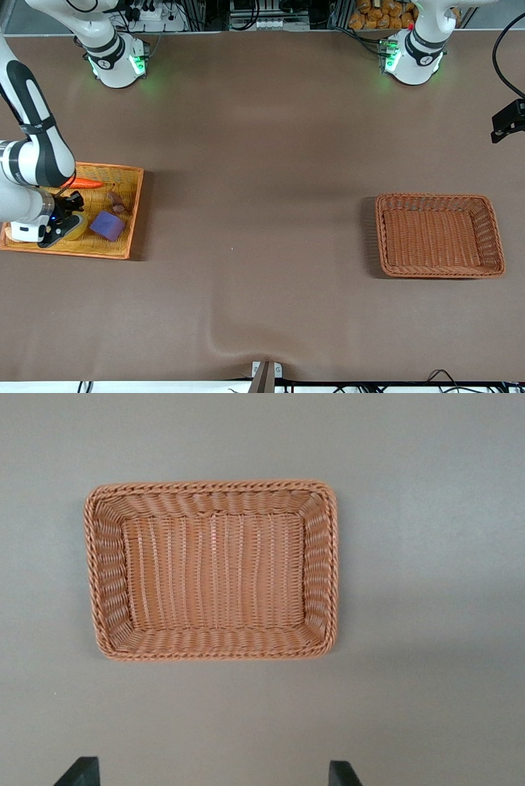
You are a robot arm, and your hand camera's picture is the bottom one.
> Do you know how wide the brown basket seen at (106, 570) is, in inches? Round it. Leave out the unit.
10
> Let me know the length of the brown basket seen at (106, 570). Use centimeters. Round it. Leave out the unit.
35
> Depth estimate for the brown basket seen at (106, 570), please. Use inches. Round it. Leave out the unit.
22
